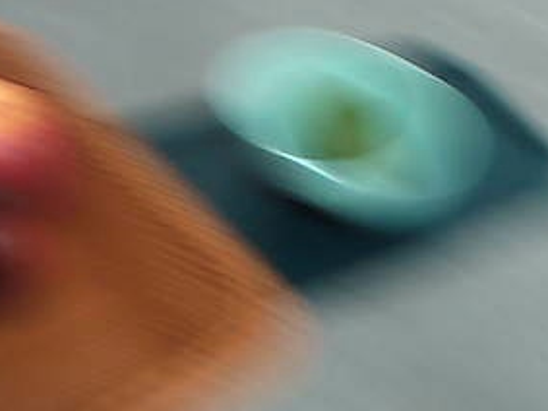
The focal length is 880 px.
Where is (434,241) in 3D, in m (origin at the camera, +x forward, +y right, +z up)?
(0.503, 0.093, -0.020)

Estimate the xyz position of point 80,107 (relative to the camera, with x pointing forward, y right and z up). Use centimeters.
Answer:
(48.5, -10.1, 5.1)

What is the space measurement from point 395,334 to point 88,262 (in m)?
0.167

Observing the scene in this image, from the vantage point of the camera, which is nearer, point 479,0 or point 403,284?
point 403,284

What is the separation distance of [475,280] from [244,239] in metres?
0.132

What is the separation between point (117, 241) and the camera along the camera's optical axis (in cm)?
45.2

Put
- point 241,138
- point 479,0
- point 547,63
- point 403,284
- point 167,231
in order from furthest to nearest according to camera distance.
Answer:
point 479,0, point 547,63, point 241,138, point 403,284, point 167,231

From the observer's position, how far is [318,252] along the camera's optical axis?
1.611 feet

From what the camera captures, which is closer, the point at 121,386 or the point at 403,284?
the point at 121,386

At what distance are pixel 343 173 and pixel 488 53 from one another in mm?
208

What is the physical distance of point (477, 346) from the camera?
45.0 cm

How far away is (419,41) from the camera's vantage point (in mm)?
654

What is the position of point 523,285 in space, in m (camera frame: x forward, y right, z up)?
(0.480, 0.140, -0.045)

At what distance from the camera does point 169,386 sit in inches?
13.81

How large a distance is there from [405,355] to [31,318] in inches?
7.46

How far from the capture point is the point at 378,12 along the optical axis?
681 millimetres

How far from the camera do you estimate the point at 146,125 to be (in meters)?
0.573

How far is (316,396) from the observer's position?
0.425 meters

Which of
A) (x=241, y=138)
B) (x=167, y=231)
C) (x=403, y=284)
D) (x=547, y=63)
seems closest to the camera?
(x=167, y=231)

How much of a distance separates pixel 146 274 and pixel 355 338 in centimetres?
11.1

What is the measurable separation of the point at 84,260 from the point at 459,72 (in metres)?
0.299

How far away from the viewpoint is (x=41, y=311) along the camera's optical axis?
45.9 centimetres

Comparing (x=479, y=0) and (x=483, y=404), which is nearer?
(x=483, y=404)
